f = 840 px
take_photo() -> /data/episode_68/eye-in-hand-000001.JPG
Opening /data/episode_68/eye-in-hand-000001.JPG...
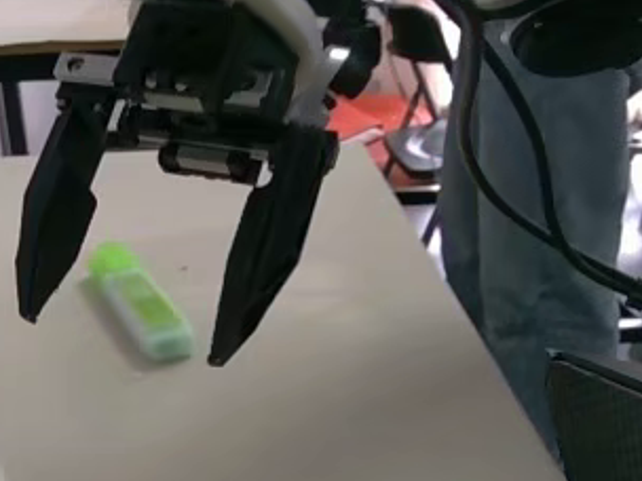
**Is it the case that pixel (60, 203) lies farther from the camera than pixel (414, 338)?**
No

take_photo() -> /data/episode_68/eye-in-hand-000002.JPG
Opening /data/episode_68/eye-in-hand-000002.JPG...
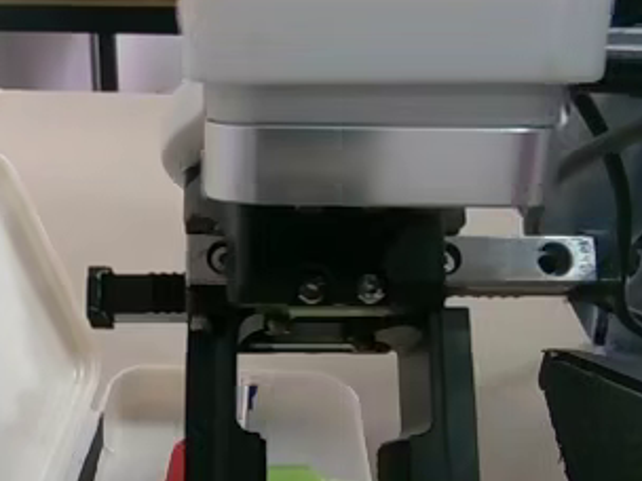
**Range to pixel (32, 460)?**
236mm

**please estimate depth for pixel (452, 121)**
105mm

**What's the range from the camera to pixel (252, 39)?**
99mm

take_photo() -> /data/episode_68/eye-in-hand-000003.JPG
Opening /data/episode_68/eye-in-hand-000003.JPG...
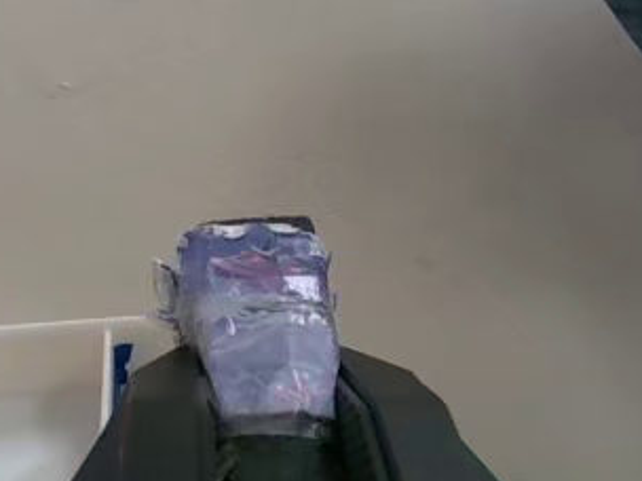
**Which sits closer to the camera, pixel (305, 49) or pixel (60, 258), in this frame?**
Pixel (60, 258)

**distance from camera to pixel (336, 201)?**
198mm

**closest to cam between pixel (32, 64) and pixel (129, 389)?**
Pixel (129, 389)

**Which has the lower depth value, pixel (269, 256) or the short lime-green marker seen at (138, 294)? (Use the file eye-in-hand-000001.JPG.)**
Pixel (269, 256)

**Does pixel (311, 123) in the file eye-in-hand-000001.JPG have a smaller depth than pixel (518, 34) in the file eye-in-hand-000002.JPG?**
No

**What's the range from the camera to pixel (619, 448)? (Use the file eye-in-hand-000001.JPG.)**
89mm

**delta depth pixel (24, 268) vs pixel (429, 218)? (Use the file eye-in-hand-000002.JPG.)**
117mm

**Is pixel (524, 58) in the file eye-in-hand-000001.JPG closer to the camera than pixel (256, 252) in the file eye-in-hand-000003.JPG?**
No

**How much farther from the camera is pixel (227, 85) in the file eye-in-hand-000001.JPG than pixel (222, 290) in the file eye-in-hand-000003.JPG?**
149mm

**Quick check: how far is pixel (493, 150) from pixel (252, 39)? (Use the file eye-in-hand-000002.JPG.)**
32mm

